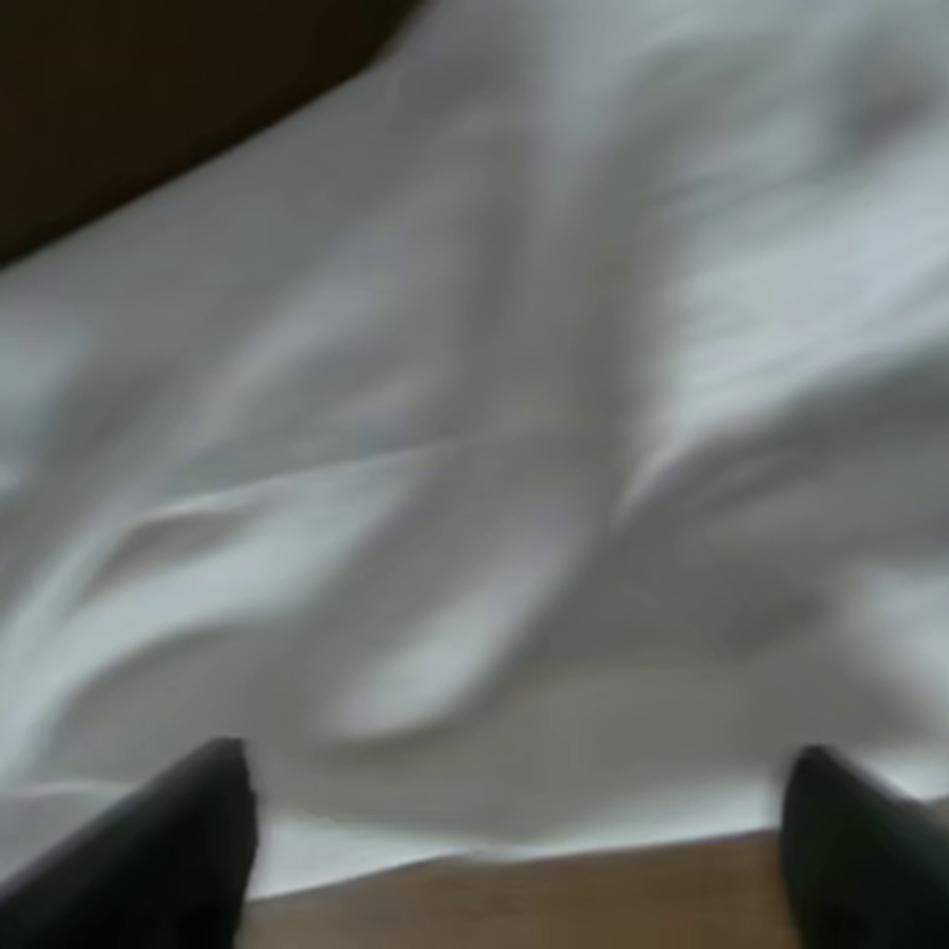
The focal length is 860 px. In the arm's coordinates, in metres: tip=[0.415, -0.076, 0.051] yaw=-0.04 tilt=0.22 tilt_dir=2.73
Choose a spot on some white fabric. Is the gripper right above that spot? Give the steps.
White fabric: at (491, 462)
Spot straight below the gripper: (587, 553)
Offset right in the picture ≈ -0.017 m
Offset up in the picture ≈ 0.015 m
Picture right, in the arm's axes = (cos(yaw), sin(yaw)) = (cos(-0.04), sin(-0.04)) = (0.999, -0.040)
Picture up, in the arm's axes = (-sin(yaw), cos(yaw)) = (0.040, 0.999)
Move = offset right × picture right + offset up × picture up = -0.017 × (0.999, -0.040) + 0.015 × (0.040, 0.999) = (-0.016, 0.016) m
Goal = tip + move = (0.415, -0.076) + (-0.016, 0.016) = (0.399, -0.060) m
Length of the move = √((-0.016)² + 0.016²) = 0.023 m
Lined up (within 0.02 m)? 0.023 ≥ 0.02, so no
